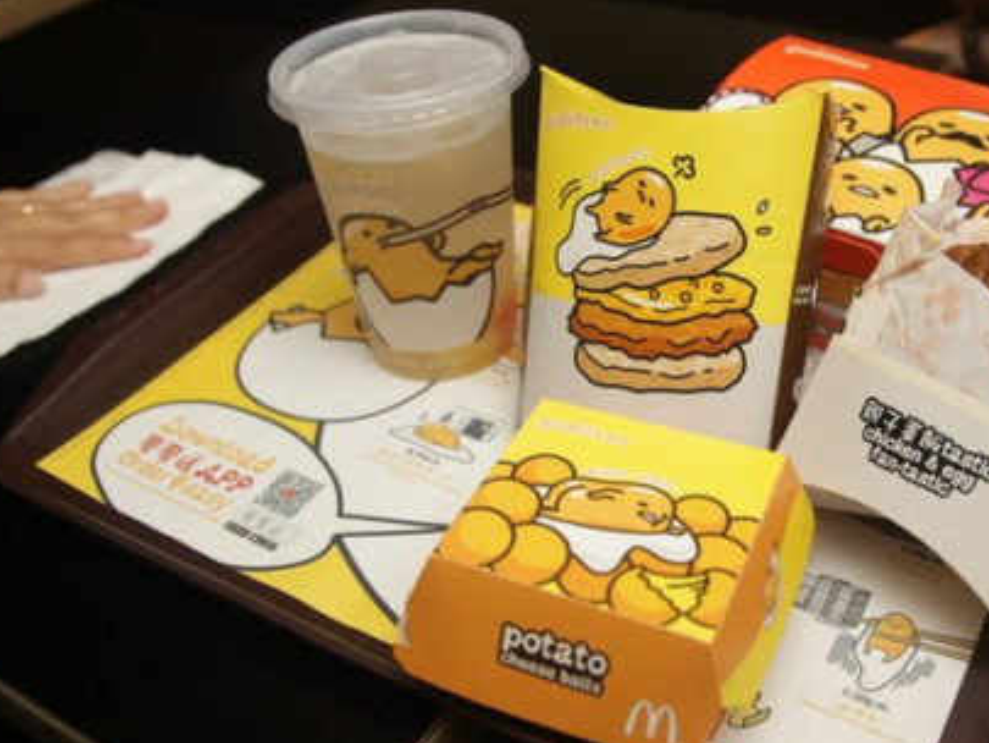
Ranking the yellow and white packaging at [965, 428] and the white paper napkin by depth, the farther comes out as the white paper napkin.
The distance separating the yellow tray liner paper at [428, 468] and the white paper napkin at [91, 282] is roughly 21.0 centimetres.
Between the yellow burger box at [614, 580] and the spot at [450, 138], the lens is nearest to the yellow burger box at [614, 580].
